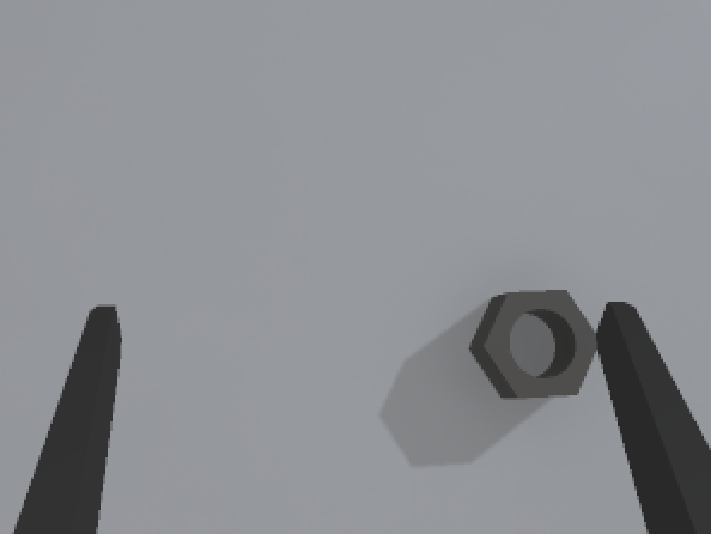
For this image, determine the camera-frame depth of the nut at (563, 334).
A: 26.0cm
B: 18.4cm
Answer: B
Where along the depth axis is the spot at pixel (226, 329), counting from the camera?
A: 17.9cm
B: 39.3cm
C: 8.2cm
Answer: A
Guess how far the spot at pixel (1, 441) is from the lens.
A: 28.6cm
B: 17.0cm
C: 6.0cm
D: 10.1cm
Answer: B
